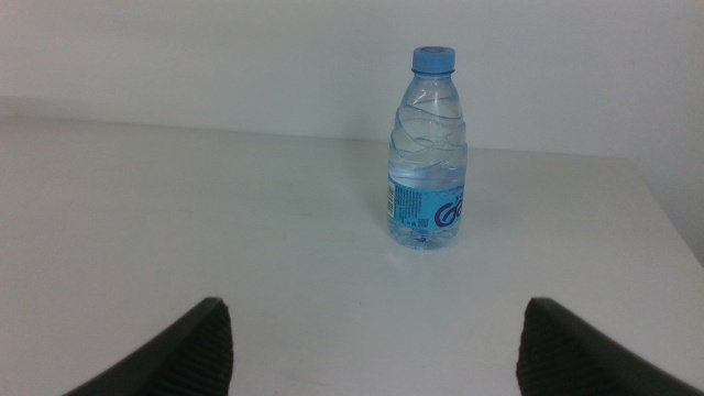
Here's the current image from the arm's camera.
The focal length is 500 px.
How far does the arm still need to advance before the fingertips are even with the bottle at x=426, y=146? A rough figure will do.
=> Around 0.27 meters.
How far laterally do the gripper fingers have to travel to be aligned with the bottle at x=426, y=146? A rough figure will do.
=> 0.05 meters to the right.
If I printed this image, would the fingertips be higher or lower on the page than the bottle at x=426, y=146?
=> Lower.
